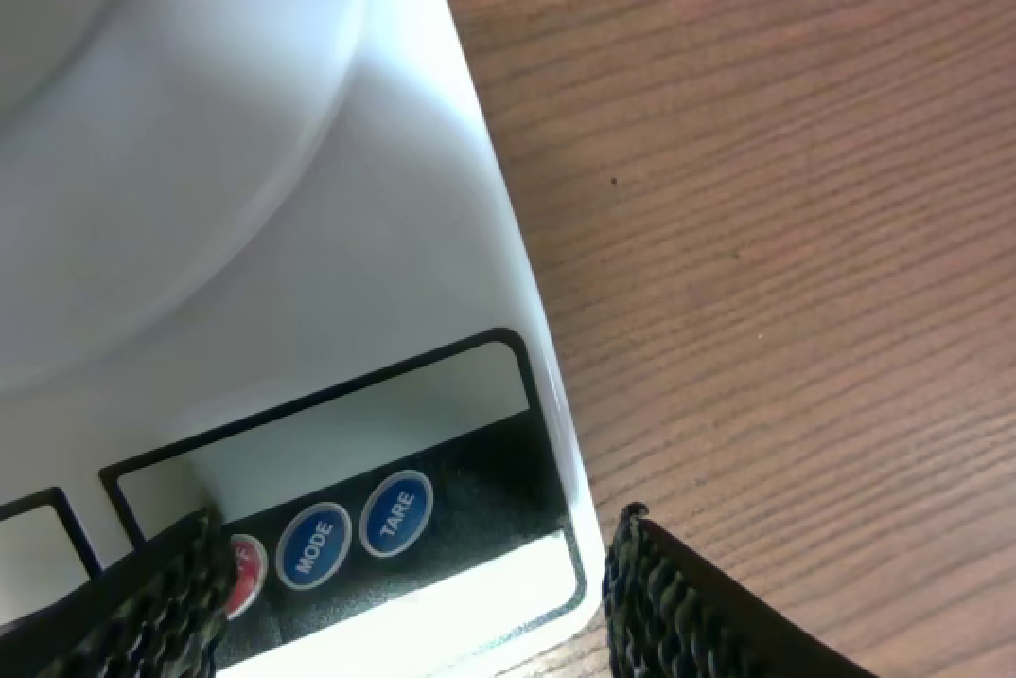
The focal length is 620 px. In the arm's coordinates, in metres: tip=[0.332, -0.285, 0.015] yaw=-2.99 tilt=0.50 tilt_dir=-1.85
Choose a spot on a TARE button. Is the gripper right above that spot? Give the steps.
TARE button: pixel (396, 512)
Spot straight below the gripper: (408, 541)
Gap right in the image: about -0.002 m
Gap up in the image: about 0.005 m
Image right, in the arm's axes = (cos(yaw), sin(yaw)) = (cos(-2.99), sin(-2.99)) = (-0.989, -0.151)
Image up, in the arm's axes = (-sin(yaw), cos(yaw)) = (0.151, -0.989)
Move = gap right * image right + gap up * image up = -0.002 * (-0.989, -0.151) + 0.005 * (0.151, -0.989) = (0.003, -0.005) m
Goal = tip + move = (0.332, -0.285) + (0.003, -0.005) = (0.335, -0.290) m
Distance to move = sqrt(0.003^2 + (-0.005)^2) = 0.006 m
Lined up (within 0.02 m)? 0.006 < 0.02, so yes
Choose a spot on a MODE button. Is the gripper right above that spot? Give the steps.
MODE button: pixel (315, 548)
Spot straight below the gripper: (408, 541)
Gap right in the image: about -0.015 m
Gap up in the image: about 0.000 m
Image right, in the arm's axes = (cos(yaw), sin(yaw)) = (cos(-2.99), sin(-2.99)) = (-0.989, -0.151)
Image up, in the arm's axes = (-sin(yaw), cos(yaw)) = (0.151, -0.989)
Move = gap right * image right + gap up * image up = -0.015 * (-0.989, -0.151) + 0.000 * (0.151, -0.989) = (0.015, 0.002) m
Goal = tip + move = (0.332, -0.285) + (0.015, 0.002) = (0.347, -0.283) m
Distance to move = sqrt(0.015^2 + 0.002^2) = 0.015 m
Lined up (within 0.02 m)? 0.015 < 0.02, so yes
